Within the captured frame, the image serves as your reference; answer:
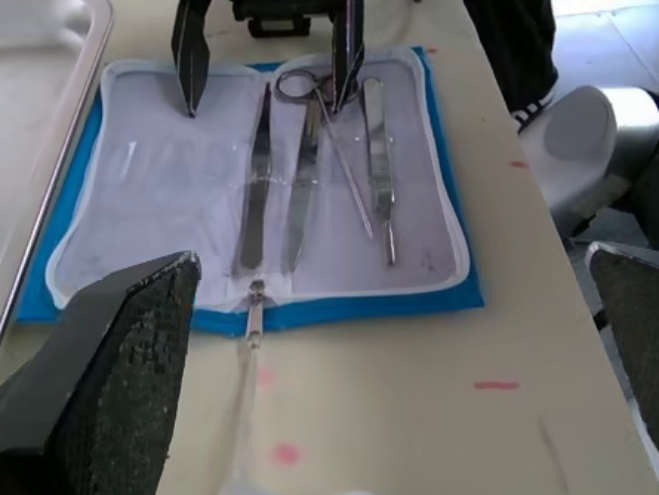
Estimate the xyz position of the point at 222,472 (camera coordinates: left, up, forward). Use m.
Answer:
(0.038, -0.079, 0.212)

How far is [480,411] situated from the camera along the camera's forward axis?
213 mm

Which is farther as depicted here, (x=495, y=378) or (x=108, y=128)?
(x=108, y=128)

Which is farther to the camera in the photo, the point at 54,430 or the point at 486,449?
the point at 486,449

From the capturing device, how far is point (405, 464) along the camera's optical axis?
206mm

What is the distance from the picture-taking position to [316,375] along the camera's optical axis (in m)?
0.227

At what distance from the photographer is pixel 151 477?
3.15 inches

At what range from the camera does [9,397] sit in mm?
62

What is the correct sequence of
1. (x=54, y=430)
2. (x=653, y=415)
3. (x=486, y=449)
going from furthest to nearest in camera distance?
(x=486, y=449) > (x=653, y=415) > (x=54, y=430)

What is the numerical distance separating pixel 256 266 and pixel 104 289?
17.0 centimetres

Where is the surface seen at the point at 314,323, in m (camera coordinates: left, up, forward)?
(0.006, -0.030, 0.234)

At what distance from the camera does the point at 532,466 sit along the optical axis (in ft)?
0.663

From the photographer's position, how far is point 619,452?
201mm

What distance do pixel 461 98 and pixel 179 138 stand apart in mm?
148

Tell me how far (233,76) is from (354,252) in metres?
0.139

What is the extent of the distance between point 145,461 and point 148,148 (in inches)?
9.45

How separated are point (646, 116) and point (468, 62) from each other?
7.01 inches

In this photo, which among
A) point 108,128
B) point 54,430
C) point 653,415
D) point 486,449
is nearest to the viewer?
point 54,430

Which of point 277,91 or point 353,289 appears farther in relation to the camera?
point 277,91

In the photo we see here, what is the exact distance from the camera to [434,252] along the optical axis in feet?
0.794

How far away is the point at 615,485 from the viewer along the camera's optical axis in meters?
0.196

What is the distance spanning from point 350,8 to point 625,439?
236 millimetres

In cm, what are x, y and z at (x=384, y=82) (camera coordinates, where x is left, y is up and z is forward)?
(-2.9, 8.9, 30.7)
